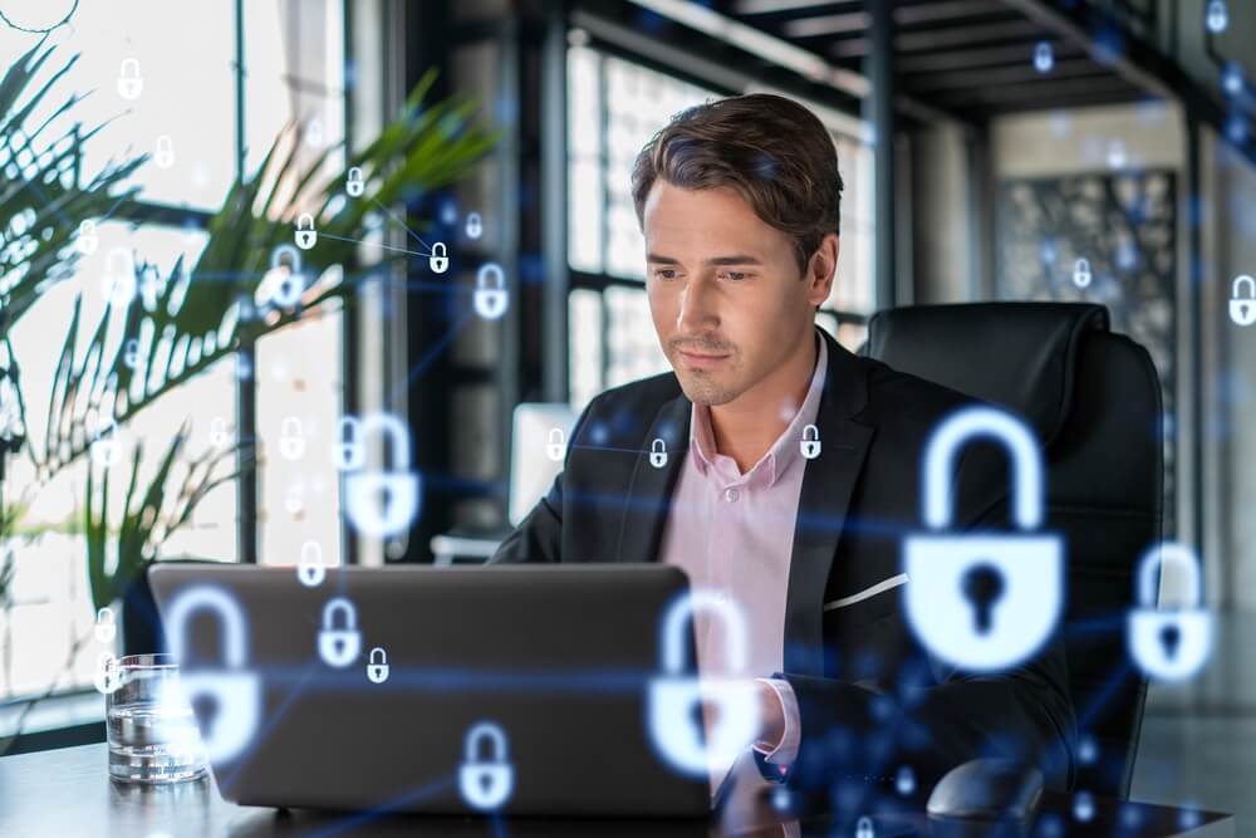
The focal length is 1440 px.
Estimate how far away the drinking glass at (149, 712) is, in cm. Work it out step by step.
Opposite edges: (155, 654), (155, 785)
Physical span: about 10.5 cm
Span in pixels = 785 - 654 = 131 px
Distance = focal length * physical span / span in pixels = 1440 * 10.5 / 131 = 115.4 cm
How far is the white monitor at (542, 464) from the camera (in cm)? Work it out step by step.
Opposite edges: (524, 403), (517, 524)
Physical span: about 29.5 cm
Span in pixels = sqrt((524 - 517)^2 + (524 - 403)^2) = 121 px
Distance = focal length * physical span / span in pixels = 1440 * 29.5 / 121 = 351.1 cm
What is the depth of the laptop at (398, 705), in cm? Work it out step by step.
Opposite edges: (166, 651), (695, 651)
Physical span: about 33.0 cm
Span in pixels = 695 - 166 = 529 px
Distance = focal length * physical span / span in pixels = 1440 * 33.0 / 529 = 89.8 cm
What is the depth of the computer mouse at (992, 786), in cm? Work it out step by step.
Opposite edges: (934, 787), (1043, 791)
Physical span: about 6.9 cm
Span in pixels = sqrt((1043 - 934)^2 + (791 - 787)^2) = 109 px
Distance = focal length * physical span / span in pixels = 1440 * 6.9 / 109 = 91.2 cm
